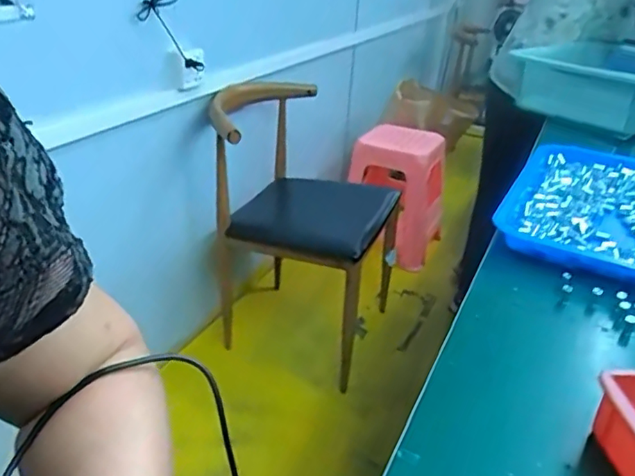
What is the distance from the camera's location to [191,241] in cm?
155.8

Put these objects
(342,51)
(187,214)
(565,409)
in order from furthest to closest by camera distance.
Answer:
(342,51) > (187,214) > (565,409)

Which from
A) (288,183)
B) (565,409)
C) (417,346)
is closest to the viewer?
(565,409)

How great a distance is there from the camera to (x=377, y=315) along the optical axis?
6.411 feet

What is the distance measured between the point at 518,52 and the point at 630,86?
0.33 metres

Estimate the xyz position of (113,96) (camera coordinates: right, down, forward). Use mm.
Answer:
(-464, -322, 1245)

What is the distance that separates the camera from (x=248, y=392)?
161.0 centimetres

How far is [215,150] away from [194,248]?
11.57 inches

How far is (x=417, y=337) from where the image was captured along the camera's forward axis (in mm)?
1815

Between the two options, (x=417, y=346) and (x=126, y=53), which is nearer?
(x=126, y=53)

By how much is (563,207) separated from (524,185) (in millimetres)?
75

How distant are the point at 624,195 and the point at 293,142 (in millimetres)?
1999

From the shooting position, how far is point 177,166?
59.36 inches

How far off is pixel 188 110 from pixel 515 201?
956 mm

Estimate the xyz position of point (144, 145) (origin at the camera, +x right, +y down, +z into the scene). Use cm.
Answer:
(-47.6, -25.5, 151.0)

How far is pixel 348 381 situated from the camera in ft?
5.39

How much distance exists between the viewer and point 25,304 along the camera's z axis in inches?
7.99

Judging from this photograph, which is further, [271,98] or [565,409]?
[271,98]

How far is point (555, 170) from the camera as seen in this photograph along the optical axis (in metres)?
0.90

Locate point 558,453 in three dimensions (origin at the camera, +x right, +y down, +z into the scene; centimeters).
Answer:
(17.6, 15.8, 41.0)

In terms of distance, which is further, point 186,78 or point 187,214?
point 187,214

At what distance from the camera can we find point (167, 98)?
1.33 m

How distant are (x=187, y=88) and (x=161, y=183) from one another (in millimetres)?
288
